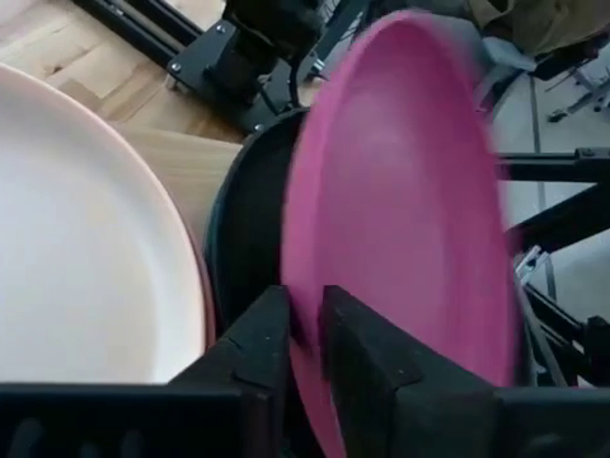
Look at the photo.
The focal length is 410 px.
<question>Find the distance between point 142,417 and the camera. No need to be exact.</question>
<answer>~3 centimeters</answer>
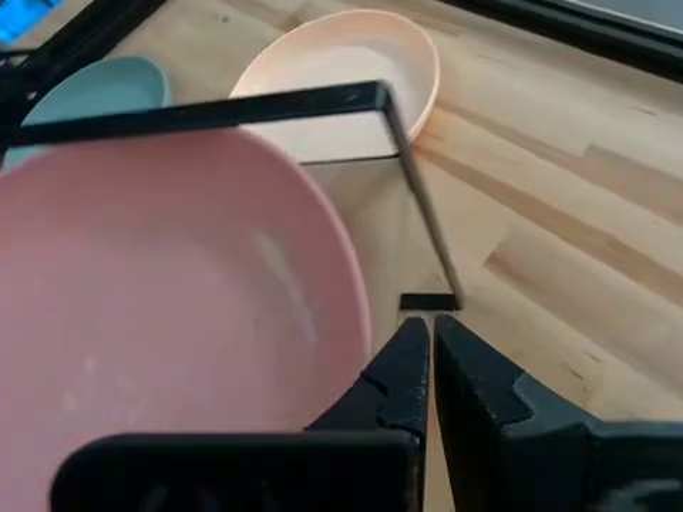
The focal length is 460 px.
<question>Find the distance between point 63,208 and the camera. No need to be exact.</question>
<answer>~21 centimeters</answer>
